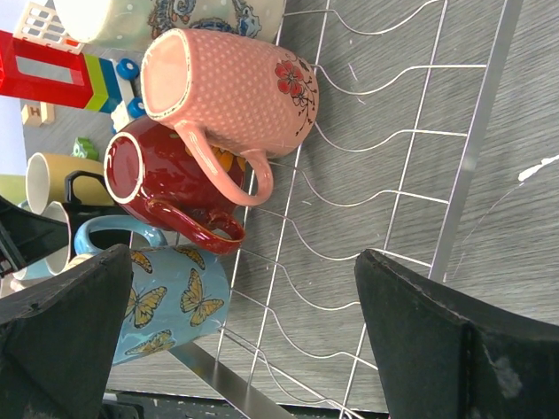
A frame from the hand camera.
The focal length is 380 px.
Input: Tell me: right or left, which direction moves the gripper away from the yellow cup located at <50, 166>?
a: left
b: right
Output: b
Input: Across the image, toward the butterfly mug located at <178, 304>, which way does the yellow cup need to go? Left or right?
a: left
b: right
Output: b
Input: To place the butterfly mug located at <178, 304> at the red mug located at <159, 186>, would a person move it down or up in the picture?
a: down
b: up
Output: b
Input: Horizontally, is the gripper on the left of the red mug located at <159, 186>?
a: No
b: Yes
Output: a
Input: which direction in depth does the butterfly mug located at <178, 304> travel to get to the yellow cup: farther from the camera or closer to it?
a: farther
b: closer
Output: a
